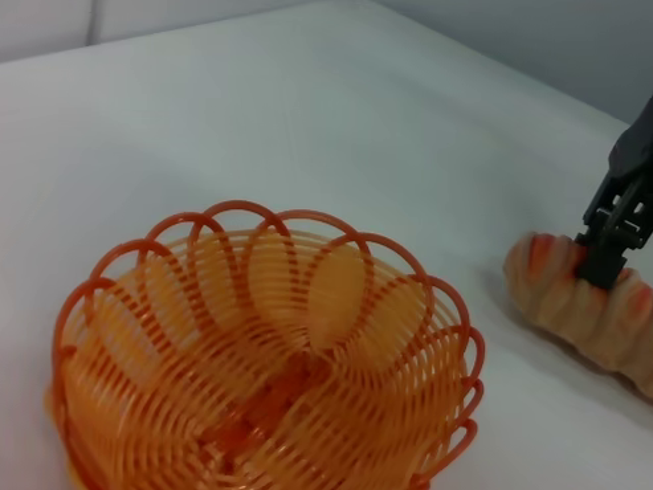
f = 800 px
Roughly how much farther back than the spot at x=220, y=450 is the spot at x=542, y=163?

The spot at x=542, y=163 sits 33 centimetres further back.

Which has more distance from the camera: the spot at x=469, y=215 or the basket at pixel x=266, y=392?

The spot at x=469, y=215 is the more distant one.

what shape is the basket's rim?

It's roundish with a scalloped edge made of overlapping loops.

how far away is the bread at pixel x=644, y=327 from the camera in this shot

38 centimetres or so.

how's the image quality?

A bit soft and grainy.

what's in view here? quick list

An orange woven basket, a brown ridged bread-like item and a black gripper on a white surface.

